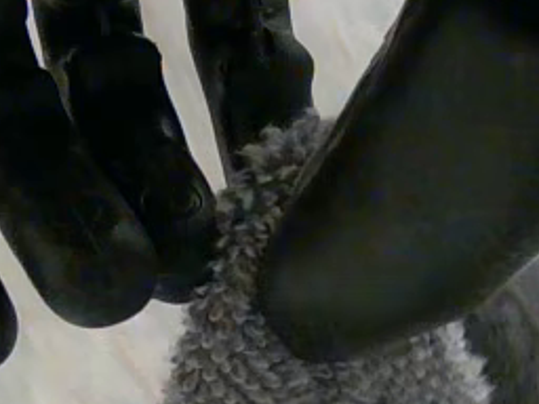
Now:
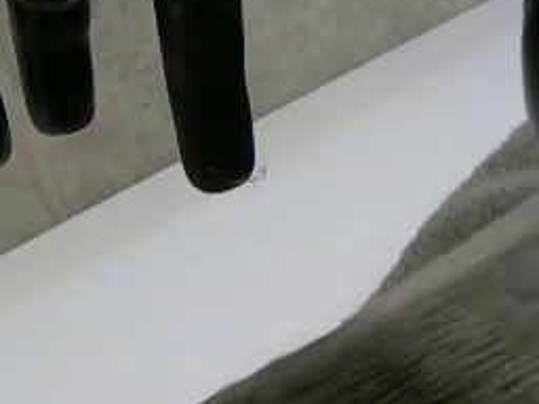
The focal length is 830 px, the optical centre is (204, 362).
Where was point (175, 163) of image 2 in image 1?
hidden
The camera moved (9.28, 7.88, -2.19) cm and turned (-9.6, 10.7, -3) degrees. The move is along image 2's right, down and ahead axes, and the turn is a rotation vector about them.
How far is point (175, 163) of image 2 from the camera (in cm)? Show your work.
In image 1: hidden, so can't triangulate
Depth by eye ≈ 72.9 cm
